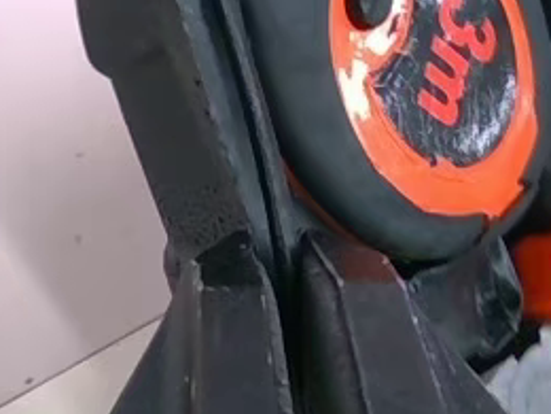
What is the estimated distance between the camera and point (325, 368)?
0.074m

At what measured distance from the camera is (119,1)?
100 millimetres

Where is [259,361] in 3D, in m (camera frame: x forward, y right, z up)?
(0.071, -0.002, -0.013)

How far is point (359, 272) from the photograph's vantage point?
3.32 inches

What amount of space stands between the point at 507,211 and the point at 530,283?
0.074 feet

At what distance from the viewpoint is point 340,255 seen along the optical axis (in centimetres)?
8.9

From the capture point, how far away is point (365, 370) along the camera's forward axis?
0.229ft

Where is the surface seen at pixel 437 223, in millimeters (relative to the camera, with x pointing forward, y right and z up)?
(115, 22, -2)

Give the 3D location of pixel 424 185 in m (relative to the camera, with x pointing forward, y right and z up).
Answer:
(0.114, 0.020, 0.003)

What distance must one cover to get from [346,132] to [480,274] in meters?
0.037

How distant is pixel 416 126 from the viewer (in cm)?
11.4

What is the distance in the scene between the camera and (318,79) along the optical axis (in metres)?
0.102

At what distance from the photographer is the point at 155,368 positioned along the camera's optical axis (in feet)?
0.237

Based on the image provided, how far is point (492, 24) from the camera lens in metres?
0.127

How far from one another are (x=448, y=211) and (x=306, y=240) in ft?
0.104
